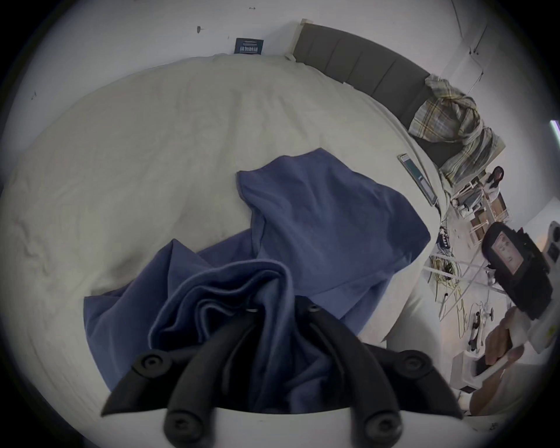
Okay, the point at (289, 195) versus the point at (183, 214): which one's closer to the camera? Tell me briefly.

Looks like the point at (183, 214).

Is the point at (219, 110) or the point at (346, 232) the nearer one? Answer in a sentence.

The point at (346, 232) is in front.

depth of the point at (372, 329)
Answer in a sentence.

I'd say 0.168 m.

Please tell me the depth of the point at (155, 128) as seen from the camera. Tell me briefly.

Close to 0.182 m.

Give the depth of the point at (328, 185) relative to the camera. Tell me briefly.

About 0.210 m.

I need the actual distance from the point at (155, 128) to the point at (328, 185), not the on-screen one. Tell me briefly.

Around 0.275 m, point to point.

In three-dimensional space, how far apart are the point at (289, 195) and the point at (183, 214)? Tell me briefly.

Somewhere around 0.116 m.

